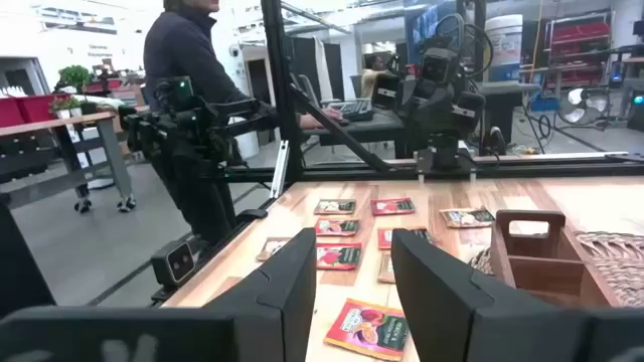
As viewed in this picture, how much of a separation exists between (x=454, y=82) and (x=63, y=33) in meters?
5.45

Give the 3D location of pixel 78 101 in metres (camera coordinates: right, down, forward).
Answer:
(-2.160, -0.727, 2.871)

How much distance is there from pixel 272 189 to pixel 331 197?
145mm

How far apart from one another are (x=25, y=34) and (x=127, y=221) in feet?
9.88

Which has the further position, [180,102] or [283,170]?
[180,102]

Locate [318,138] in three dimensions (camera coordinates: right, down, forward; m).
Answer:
(-0.012, -0.132, 0.964)

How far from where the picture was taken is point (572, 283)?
30.9 centimetres

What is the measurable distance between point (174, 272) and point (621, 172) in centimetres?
81.1

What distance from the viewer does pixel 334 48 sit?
4430 millimetres

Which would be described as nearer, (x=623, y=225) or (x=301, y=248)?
(x=301, y=248)

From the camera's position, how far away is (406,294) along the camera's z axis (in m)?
0.09

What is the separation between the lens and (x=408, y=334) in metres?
0.32

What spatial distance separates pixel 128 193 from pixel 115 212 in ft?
0.75

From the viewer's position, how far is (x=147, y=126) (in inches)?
32.07

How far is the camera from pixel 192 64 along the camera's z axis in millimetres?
1153

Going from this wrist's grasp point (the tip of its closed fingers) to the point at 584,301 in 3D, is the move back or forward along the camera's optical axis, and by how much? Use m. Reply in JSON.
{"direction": "forward", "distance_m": 0.182}

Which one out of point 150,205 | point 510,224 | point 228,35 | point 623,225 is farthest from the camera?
point 228,35

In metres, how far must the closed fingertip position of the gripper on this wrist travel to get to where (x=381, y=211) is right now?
0.50

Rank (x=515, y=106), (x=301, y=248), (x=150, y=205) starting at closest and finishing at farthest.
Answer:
(x=301, y=248)
(x=515, y=106)
(x=150, y=205)

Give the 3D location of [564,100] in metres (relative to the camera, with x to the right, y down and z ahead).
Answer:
(3.391, -1.165, 4.546)

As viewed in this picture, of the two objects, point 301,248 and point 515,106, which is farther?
point 515,106

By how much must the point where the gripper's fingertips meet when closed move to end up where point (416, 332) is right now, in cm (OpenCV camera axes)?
(1.4, 2.1, -2.3)

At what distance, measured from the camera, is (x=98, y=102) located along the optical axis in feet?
10.05

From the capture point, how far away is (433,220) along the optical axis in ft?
1.77

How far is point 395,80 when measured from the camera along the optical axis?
1.888 ft

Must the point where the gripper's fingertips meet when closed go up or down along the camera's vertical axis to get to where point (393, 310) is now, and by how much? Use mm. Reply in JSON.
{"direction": "down", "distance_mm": 118}

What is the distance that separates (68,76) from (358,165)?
3.58m
